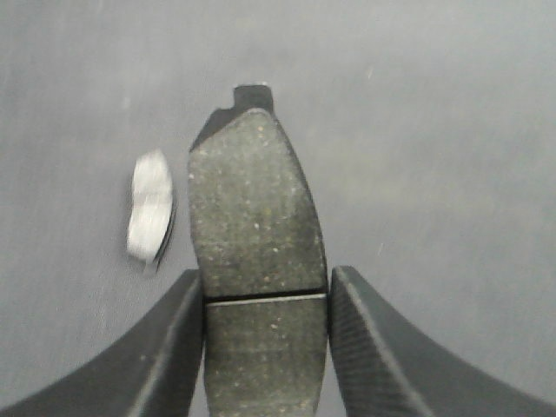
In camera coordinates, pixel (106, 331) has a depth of 12.8in.
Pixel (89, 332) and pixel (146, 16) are 15.0in apart.
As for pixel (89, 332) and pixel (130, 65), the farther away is pixel (130, 65).
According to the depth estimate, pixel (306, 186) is 4.4in from the camera.
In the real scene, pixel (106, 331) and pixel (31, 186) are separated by 6.0in, point to point.
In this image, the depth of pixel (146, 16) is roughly 20.9in.
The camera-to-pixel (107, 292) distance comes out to 13.4in.
